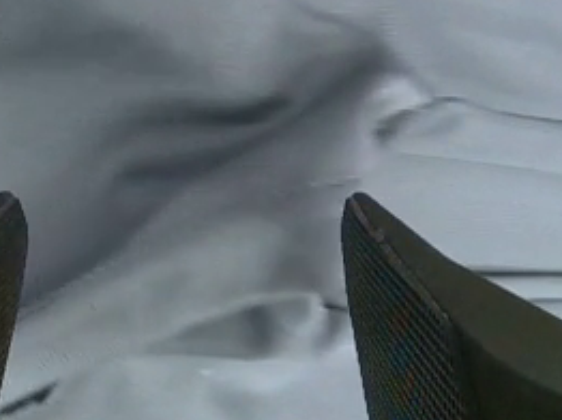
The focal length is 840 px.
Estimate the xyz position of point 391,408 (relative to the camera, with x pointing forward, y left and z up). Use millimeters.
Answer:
(113, -14, -25)

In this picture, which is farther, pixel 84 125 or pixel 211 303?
pixel 211 303

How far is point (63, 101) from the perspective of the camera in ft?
0.600

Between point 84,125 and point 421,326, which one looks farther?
point 84,125

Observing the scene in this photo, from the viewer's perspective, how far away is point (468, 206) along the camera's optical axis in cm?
23.6

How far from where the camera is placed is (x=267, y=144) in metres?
0.205

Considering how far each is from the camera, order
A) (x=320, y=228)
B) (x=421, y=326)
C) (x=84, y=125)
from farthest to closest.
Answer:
(x=320, y=228)
(x=84, y=125)
(x=421, y=326)

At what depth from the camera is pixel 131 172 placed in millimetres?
198

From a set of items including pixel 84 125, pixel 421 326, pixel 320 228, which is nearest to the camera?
pixel 421 326

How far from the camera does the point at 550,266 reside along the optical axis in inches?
10.15

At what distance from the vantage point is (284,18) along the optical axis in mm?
189

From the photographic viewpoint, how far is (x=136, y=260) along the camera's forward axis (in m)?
0.211

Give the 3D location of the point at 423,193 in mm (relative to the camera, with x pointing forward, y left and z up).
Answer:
(228, -37, 5)

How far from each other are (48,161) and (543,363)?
0.448ft

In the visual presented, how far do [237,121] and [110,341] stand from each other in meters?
0.069

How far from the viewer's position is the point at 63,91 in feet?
0.595

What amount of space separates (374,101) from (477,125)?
31 mm

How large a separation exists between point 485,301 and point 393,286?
14 millimetres

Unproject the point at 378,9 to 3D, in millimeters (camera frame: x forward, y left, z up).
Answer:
(195, -23, 47)

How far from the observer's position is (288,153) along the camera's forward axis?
20.8cm

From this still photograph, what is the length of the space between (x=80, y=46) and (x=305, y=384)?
124mm

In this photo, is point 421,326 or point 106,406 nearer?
point 421,326
